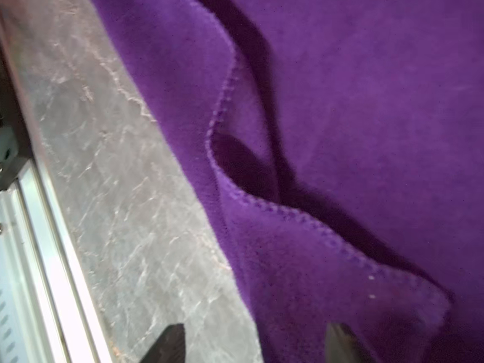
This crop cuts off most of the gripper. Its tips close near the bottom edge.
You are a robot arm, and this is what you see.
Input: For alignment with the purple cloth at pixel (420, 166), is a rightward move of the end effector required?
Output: yes
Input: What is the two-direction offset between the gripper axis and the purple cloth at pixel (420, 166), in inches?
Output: right by 2.5 inches, up by 1.8 inches
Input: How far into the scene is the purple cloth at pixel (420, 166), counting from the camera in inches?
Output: 4.2 inches
